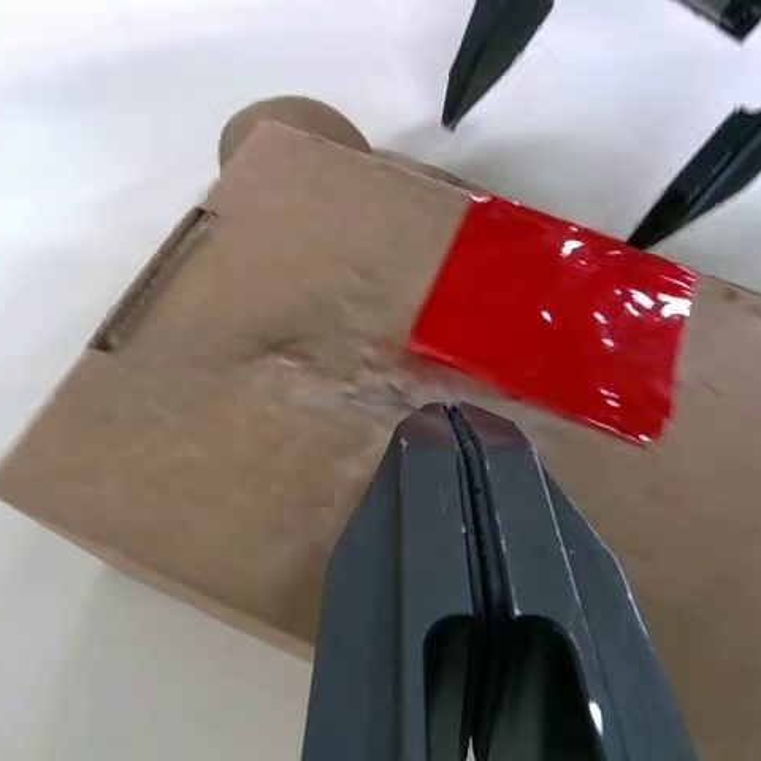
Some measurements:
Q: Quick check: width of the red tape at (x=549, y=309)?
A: Close to 0.046 meters.
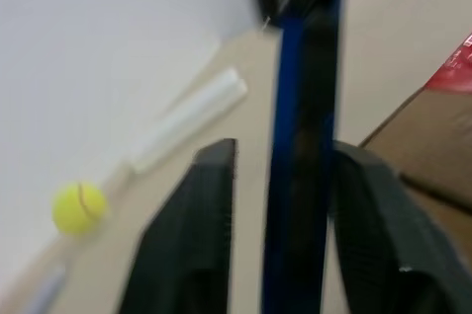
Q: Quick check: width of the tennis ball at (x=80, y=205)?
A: Close to 0.065 meters.
